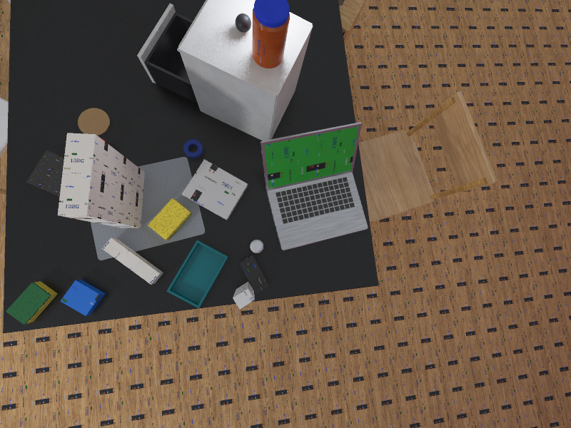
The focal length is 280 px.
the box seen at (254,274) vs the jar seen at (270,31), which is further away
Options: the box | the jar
the box
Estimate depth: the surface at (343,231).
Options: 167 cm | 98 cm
98 cm
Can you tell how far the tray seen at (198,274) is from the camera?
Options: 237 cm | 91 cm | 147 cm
91 cm
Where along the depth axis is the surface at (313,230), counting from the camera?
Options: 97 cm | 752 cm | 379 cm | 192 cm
97 cm
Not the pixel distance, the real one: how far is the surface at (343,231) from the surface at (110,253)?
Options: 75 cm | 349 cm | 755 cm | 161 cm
75 cm
